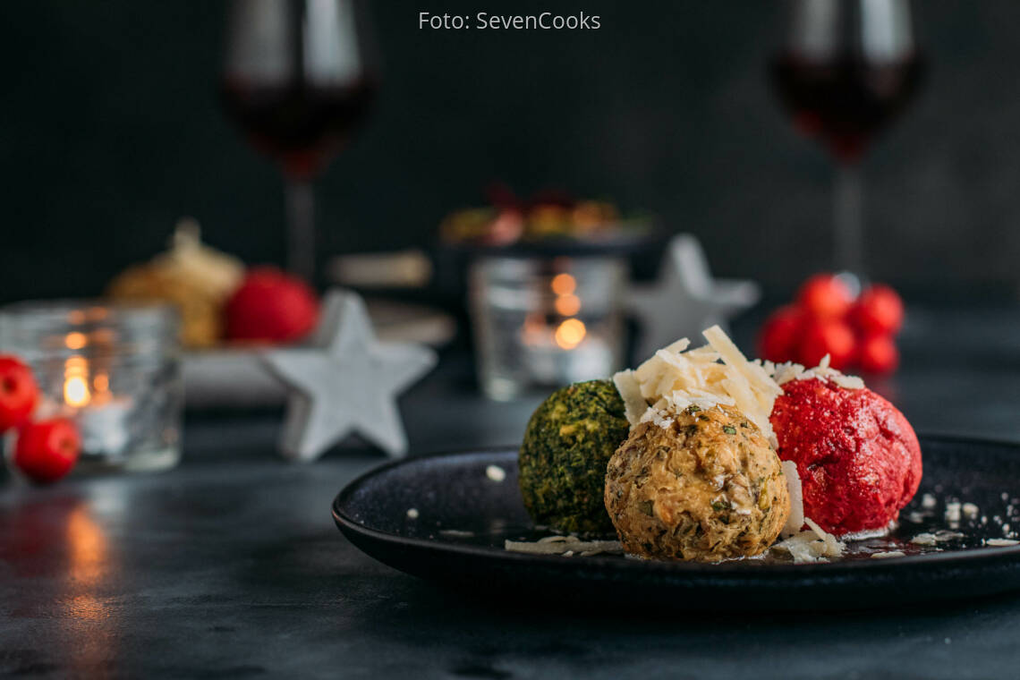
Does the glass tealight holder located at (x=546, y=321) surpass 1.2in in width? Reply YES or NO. YES
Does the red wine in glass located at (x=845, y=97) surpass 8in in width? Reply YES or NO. NO
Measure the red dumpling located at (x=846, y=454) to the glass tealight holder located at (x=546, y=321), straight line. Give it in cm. 37.5cm
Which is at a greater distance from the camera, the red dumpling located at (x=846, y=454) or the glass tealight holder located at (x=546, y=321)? The glass tealight holder
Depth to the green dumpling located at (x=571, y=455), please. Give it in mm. 695mm
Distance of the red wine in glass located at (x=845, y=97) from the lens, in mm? 1264mm
